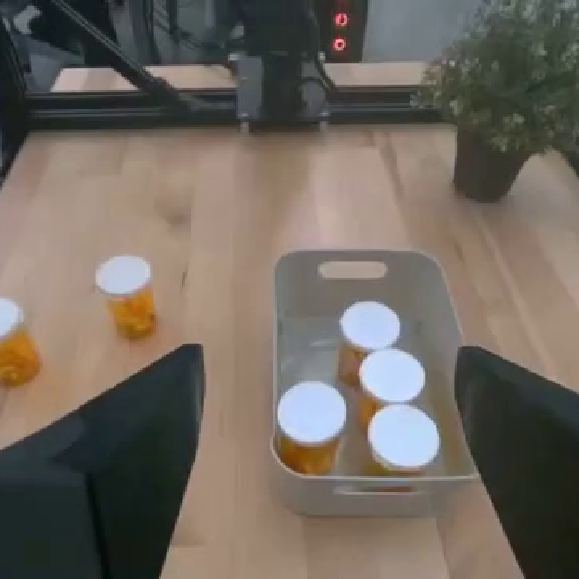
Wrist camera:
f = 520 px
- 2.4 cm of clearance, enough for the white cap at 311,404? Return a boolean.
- False
